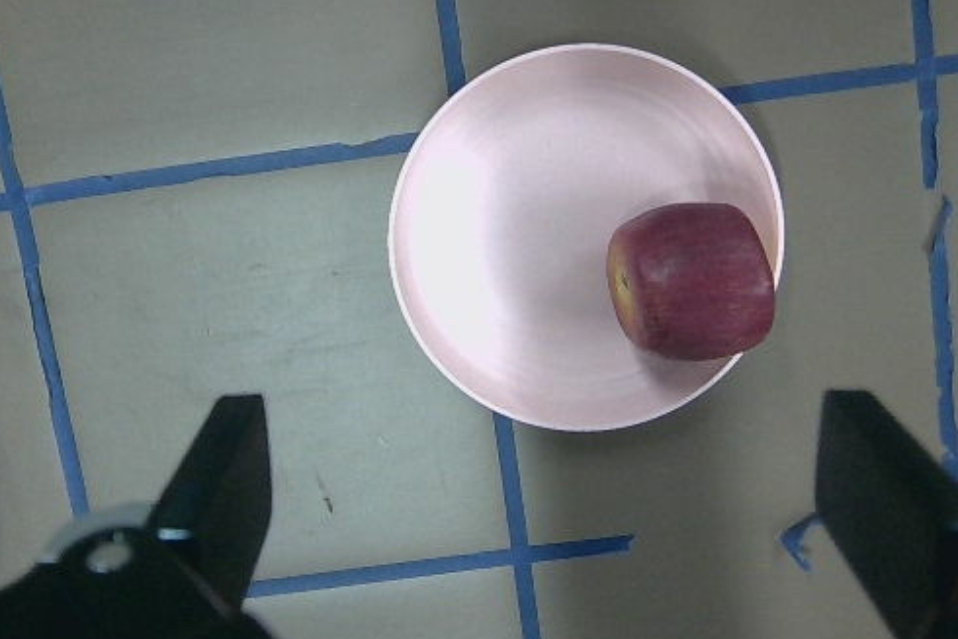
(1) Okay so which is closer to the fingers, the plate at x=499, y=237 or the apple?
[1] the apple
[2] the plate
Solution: [1] the apple
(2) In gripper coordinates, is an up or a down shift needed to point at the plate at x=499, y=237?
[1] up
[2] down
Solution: [2] down
